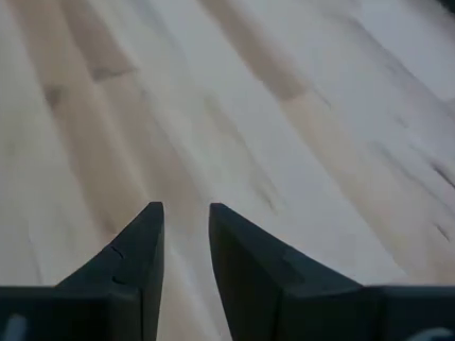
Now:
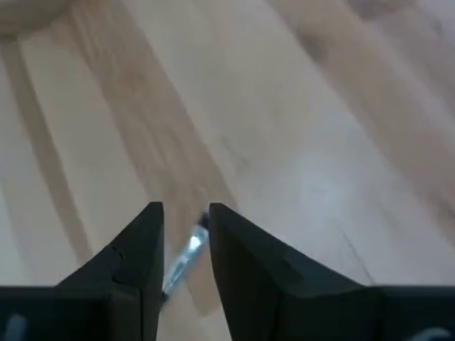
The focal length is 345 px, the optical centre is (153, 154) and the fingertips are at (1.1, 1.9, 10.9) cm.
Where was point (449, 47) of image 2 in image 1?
[146, 106]
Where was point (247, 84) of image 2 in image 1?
out of view
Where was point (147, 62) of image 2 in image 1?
out of view
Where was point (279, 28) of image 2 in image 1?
[32, 81]
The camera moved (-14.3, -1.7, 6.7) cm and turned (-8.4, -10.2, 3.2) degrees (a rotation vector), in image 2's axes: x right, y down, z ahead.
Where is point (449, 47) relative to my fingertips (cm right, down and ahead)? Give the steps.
Same point in image 1: (146, 106)
Lens distortion: small
Corrected for the turn = (146, 106) rotated by (8.4, 10.2, -3.2) degrees = (204, 51)
Parallax in x = 204 − 449 = -245 px
Pixels from centre = 204 − 153 = 51 px
Depth = (focal length × move right − pixels from centre × move ahead) ÷ parallax = (345 × (-14.3) − 51 × 6.7) ÷ (-245) = (-4933.5 − 341.7) ÷ (-245) = -5275.2 ÷ (-245) = 21.5 cm
Right of the camera ≈ 18.6 cm
Down from the camera ≈ -6.8 cm
From the fingertips = (right, down, depth) − fingertips = (18.6, -6.8, 21.5) − (1.1, 1.9, 10.9) = (17.5, -8.7, 10.6) cm
Between the fingers? no
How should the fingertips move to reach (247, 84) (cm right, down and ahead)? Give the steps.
Same point in image 1: out of view, so can't triangulate
Depth ≈ 22.6 cm
Right of the camera = (x − centre x) × depth ÷ focal length = (247 − 153) × 22.6 ÷ 345 = 6.2 cm
Down from the camera = (y − centre y) × depth ÷ focal length = (84 − 154) × 22.6 ÷ 345 = -4.6 cm
From the fingertips = (right, down, depth) − fingertips = (6.2, -4.6, 22.6) − (1.1, 1.9, 10.9) = (5.1, -6.5, 11.7) cm
Between the fingers? no
